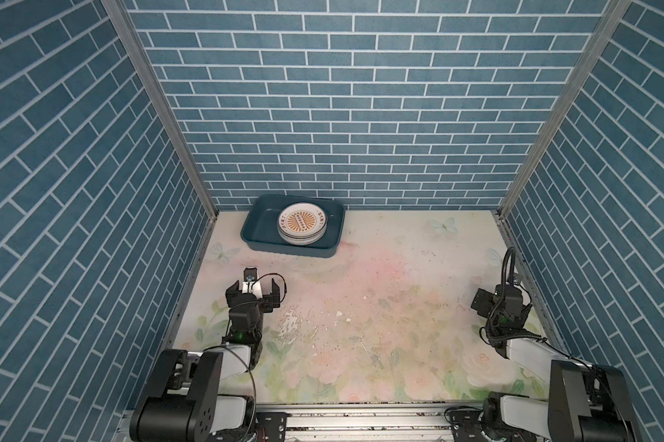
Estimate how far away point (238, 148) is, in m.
1.061
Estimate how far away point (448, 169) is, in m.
1.127
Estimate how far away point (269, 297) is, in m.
0.821
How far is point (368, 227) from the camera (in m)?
1.202
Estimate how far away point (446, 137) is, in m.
1.027
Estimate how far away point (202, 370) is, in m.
0.459
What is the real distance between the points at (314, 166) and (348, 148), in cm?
14.6
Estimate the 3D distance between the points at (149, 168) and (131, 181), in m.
0.098
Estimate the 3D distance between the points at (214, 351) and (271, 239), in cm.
63.8
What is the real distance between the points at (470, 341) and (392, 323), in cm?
23.2
